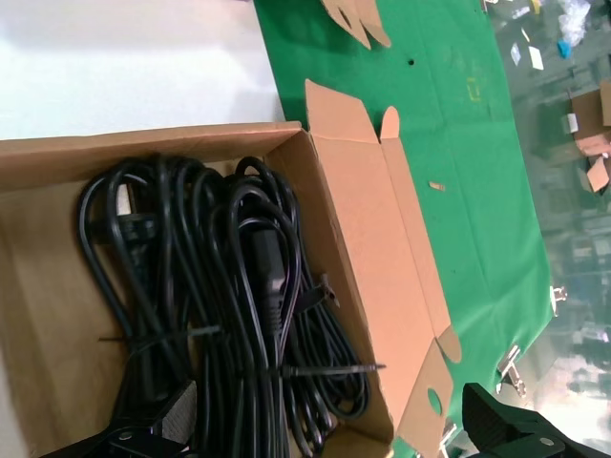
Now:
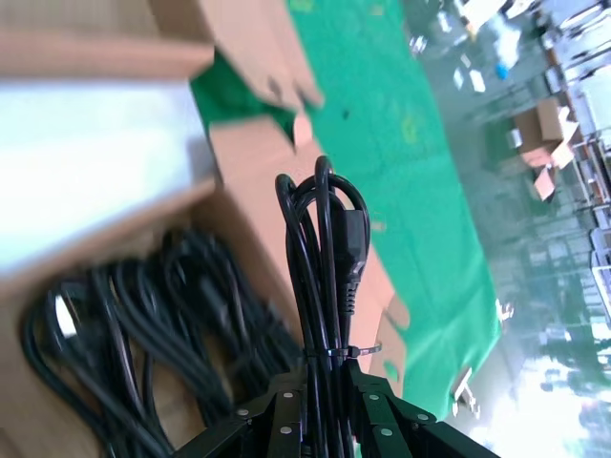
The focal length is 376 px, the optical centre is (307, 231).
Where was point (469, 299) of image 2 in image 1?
[522, 276]
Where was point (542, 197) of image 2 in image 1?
[594, 189]
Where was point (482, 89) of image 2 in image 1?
[541, 67]
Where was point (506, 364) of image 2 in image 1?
[534, 360]
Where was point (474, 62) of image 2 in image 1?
[534, 38]
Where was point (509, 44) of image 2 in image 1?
[575, 19]
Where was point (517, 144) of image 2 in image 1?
[574, 129]
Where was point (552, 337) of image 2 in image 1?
[588, 337]
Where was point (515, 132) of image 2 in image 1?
[572, 116]
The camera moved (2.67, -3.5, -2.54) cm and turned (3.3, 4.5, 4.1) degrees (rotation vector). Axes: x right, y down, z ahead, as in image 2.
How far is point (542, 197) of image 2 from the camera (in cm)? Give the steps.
Same point in image 1: (594, 189)
Lens distortion: small
Corrected for the turn = (594, 189) rotated by (-3.3, -4.5, -4.1) degrees = (546, 194)
Disparity in x = 546 − 542 = 4 px, too small to triangulate
Depth by eye ≈ 416.9 cm
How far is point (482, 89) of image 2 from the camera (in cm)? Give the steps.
Same point in image 1: (541, 67)
Lens distortion: small
Corrected for the turn = (541, 67) rotated by (-3.3, -4.5, -4.1) degrees = (487, 84)
Disparity in x = 487 − 482 = 5 px, too small to triangulate
Depth by eye ≈ 355.1 cm
